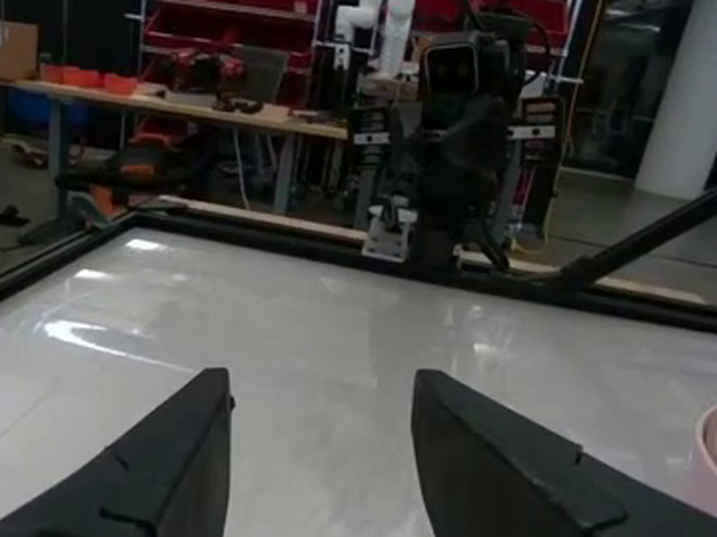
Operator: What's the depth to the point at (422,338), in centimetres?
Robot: Depth: 59.0 cm.
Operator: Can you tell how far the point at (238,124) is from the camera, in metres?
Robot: Somewhere near 2.386 m.
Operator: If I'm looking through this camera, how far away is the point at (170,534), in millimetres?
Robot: Roughly 61 mm.
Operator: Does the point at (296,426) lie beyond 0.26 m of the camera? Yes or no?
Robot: yes
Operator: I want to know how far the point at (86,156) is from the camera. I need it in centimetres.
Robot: About 288.8 cm.
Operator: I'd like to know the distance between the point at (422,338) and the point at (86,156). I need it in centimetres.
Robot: That's roughly 271.2 cm.
